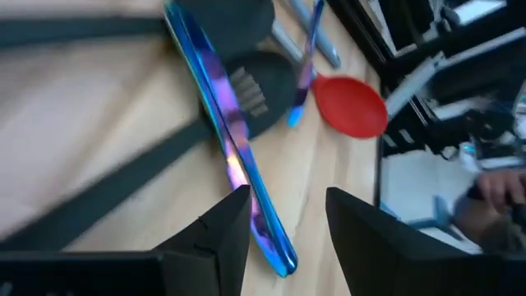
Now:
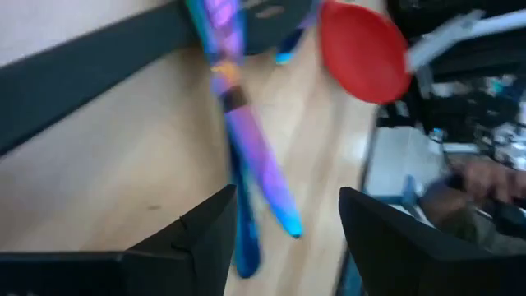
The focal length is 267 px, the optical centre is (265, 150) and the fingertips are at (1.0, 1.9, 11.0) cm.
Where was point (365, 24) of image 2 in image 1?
[348, 87]
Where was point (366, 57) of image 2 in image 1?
[354, 107]
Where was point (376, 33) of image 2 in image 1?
[358, 92]
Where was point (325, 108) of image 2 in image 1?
[331, 148]
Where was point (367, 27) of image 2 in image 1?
[350, 89]
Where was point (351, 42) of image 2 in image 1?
[340, 99]
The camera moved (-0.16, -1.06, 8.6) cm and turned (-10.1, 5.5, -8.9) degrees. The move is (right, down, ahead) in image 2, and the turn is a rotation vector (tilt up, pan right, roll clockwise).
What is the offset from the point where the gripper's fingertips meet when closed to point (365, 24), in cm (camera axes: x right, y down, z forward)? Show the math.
Same point in image 1: (348, 87)
Lens distortion: small
Corrected for the turn = (348, 87) rotated by (10.1, -5.5, 8.9) degrees = (337, 50)
Parallax in x = 337 - 365 = -28 px
Pixels from centre = 337 - 265 = 72 px
Depth = (focal length × move right - pixels from centre × move ahead) / parallax = (267 × (-0.16) - 72 × 8.6) / (-28) = (-42.72 - 619.2) / (-28) = -661.92 / (-28) = 23.6 cm
Right of the camera ≈ 8.9 cm
Down from the camera ≈ -11.3 cm
From the fingertips = (right, down, depth) - fingertips = (8.9, -11.3, 23.6) - (1.0, 1.9, 11.0) = (7.9, -13.2, 12.6) cm
If I closed now, would that point be between the fingertips? no
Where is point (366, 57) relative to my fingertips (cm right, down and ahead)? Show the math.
Same point in image 1: (354, 107)
Lens distortion: small
Corrected for the turn = (354, 107) rotated by (10.1, -5.5, 8.9) degrees = (339, 72)
Parallax in x = 339 - 366 = -27 px
Pixels from centre = 339 - 265 = 74 px
Depth = (focal length × move right - pixels from centre × move ahead) / parallax = (267 × (-0.16) - 74 × 8.6) / (-27) = (-42.72 - 636.4) / (-27) = -679.12 / (-27) = 25.2 cm
Right of the camera = (x - centre x) × depth / focal length = (366 - 265) × 25.2 / 267 = 9.5 cm
Down from the camera = (y - centre y) × depth / focal length = (57 - 150) × 25.2 / 267 = -8.8 cm
From the fingertips = (right, down, depth) - fingertips = (9.5, -8.8, 25.2) - (1.0, 1.9, 11.0) = (8.5, -10.7, 14.2) cm
If I closed now, would that point be between the fingertips? no
